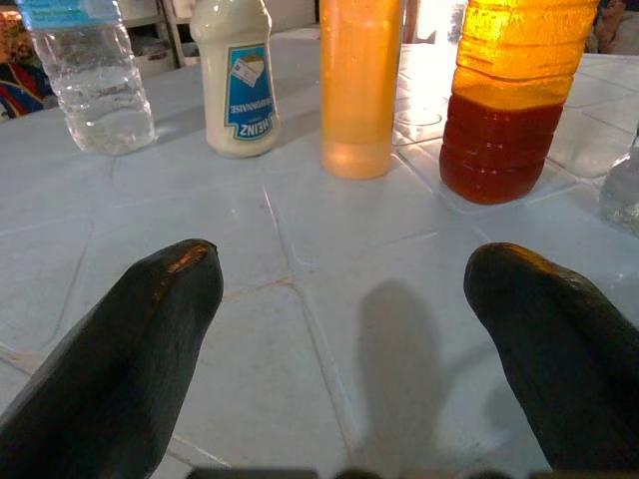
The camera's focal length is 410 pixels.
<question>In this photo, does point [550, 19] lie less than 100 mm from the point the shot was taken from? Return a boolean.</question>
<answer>False</answer>
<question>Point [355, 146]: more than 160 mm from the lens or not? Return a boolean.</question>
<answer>True</answer>
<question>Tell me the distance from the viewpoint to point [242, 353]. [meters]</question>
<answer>I'd estimate 0.184 m.</answer>
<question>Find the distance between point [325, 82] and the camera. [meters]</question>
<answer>It's 0.281 m away.</answer>
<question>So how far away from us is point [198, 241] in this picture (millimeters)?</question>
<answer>I'd estimate 95 mm.</answer>
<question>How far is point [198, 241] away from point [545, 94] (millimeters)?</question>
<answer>About 222 mm apart.</answer>
